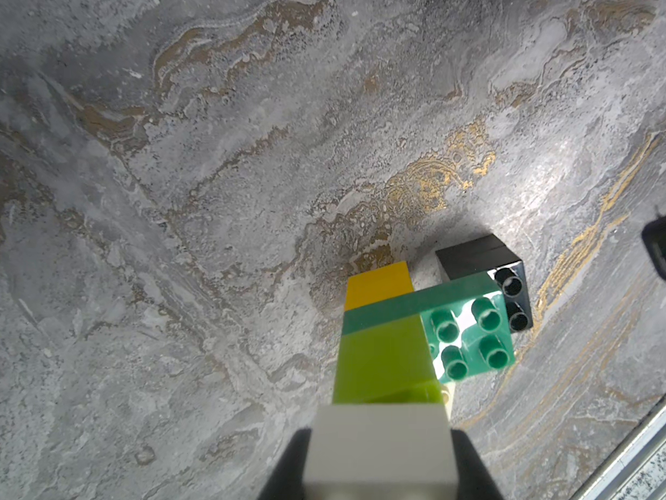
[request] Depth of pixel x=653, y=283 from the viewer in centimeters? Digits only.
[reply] 18
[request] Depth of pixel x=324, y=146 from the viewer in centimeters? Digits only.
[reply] 18
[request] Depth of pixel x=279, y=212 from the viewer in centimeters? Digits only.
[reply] 19
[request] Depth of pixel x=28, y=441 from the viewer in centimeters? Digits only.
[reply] 24
